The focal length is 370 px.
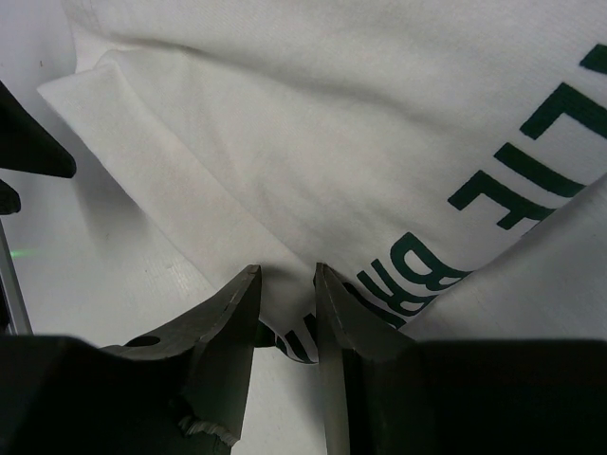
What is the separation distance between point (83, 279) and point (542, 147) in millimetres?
338

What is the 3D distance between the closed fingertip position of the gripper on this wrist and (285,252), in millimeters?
9

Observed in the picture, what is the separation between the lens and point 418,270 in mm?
115

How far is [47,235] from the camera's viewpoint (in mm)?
361

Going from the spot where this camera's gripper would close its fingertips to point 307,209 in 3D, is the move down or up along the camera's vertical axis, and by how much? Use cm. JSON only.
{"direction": "up", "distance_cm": 2.5}

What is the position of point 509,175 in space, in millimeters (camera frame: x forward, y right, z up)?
(92, 51, 14)

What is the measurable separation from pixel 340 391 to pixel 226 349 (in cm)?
3.2

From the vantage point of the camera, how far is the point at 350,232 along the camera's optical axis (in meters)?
0.125

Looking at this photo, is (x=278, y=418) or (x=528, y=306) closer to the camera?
(x=528, y=306)

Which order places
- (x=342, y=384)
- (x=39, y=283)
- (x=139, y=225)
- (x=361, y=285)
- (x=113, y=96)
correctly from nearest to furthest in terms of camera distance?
(x=342, y=384), (x=361, y=285), (x=113, y=96), (x=139, y=225), (x=39, y=283)

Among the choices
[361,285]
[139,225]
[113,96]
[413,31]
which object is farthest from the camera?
[139,225]

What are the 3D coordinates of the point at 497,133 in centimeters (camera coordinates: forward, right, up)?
(9.0, 4.7, 2.4)

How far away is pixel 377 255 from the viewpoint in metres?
0.122

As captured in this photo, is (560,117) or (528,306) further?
(528,306)

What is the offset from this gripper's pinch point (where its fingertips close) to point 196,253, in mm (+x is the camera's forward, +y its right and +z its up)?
(15, -41, 8)

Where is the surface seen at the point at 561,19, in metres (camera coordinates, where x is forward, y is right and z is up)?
(0.078, 0.055, 0.046)

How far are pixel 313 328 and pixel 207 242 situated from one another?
5.9 centimetres

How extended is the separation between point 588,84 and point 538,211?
0.100 ft

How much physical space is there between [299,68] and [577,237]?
3.84 inches

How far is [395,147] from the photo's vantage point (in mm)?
107

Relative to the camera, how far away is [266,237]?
15.0 centimetres

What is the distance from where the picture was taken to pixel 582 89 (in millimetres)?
79

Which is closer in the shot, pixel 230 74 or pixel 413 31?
pixel 413 31

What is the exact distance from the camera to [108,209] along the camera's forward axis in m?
0.280

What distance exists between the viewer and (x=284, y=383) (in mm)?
179

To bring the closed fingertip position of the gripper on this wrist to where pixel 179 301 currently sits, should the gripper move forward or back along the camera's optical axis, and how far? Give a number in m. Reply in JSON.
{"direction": "forward", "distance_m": 0.079}

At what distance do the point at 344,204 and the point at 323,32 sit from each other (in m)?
0.052
